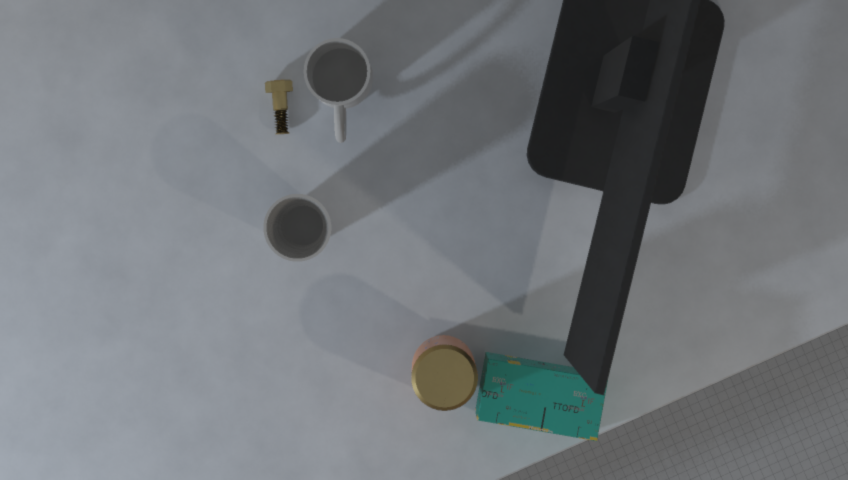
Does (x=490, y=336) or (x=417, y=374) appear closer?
(x=417, y=374)

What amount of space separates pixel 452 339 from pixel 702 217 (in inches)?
11.59

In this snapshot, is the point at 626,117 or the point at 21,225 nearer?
the point at 626,117

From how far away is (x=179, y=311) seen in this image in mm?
1993

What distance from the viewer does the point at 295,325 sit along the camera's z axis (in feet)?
6.54

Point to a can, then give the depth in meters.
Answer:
[444, 373], 1.873 meters

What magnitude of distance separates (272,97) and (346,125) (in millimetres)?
84

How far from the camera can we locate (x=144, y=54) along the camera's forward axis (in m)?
1.99

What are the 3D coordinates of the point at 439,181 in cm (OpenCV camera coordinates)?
(1.6, -6.1, 198.9)

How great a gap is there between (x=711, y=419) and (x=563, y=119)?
2.757 feet

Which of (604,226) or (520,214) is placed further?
(520,214)

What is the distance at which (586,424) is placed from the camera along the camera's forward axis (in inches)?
75.50

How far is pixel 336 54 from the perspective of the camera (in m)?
1.98

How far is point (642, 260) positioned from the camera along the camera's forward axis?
199.2 cm

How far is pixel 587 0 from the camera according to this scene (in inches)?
77.70

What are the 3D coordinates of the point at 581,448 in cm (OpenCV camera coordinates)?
(22.3, 29.5, 268.1)

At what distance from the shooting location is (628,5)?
1974 millimetres

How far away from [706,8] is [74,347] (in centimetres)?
75.1

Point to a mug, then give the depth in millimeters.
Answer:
[338, 78], 1982 millimeters
